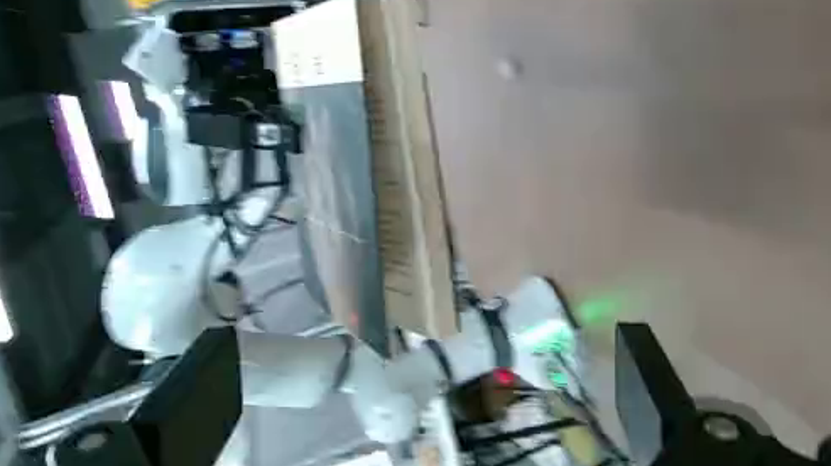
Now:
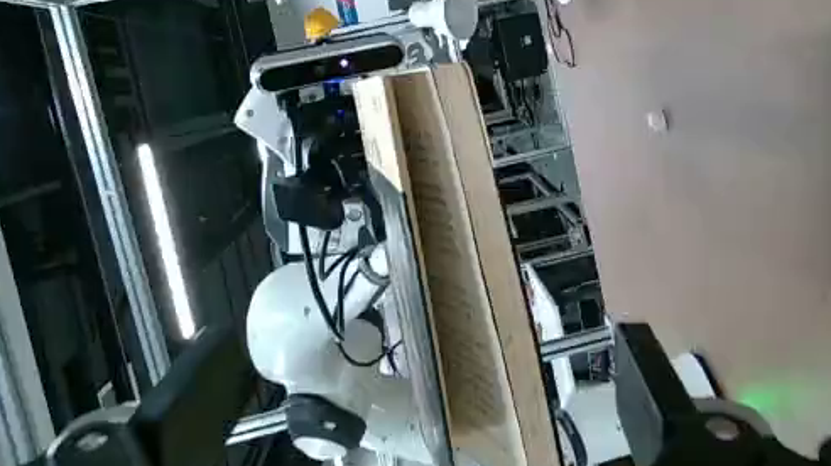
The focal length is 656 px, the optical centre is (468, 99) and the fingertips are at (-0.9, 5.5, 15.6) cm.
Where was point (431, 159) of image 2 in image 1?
[374, 67]
